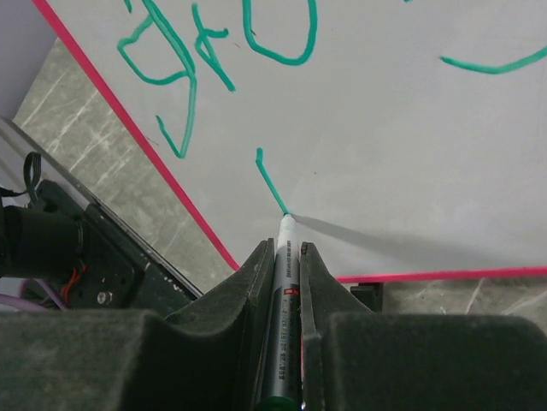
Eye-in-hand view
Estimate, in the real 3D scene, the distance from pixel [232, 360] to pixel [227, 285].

3.9 cm

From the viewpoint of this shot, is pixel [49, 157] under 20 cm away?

nope

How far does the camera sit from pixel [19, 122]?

51.7 cm

